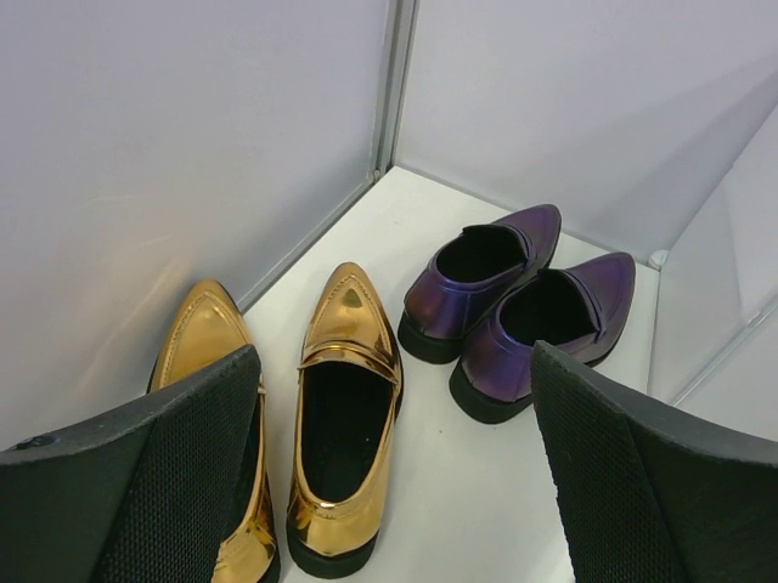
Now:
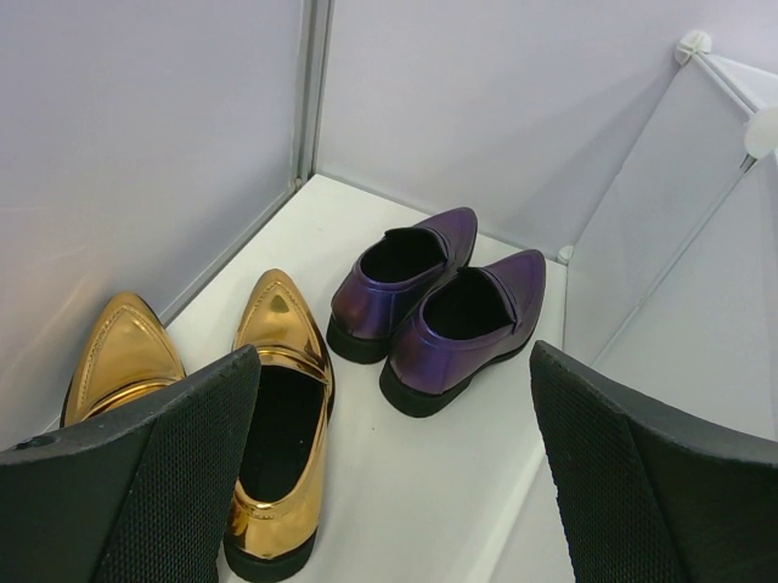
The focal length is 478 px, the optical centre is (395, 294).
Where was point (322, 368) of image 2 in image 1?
[392, 367]
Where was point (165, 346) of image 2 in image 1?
[242, 334]
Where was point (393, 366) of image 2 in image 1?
[464, 368]
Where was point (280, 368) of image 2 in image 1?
[349, 365]
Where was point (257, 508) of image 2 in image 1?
[320, 506]
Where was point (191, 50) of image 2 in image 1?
[278, 43]
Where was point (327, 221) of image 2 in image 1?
[404, 215]
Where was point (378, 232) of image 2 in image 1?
[456, 228]
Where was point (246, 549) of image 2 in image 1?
[308, 544]
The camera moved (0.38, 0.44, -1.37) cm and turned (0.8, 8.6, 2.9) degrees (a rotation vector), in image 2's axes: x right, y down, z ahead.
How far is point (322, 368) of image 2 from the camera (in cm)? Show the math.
Same point in image 1: (392, 367)
Lens distortion: small
Corrected for the turn = (392, 367) rotated by (-0.8, -8.6, -2.9) degrees = (324, 377)
Disparity in y = 377 - 368 = 9 px, too small to triangulate
Estimated depth ≈ 42.1 cm
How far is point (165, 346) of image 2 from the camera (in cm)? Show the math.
Same point in image 1: (242, 334)
Lens distortion: small
Corrected for the turn = (242, 334) rotated by (-0.8, -8.6, -2.9) degrees = (161, 354)
Disparity in y = 354 - 346 = 8 px, too small to triangulate
Estimated depth ≈ 42.1 cm
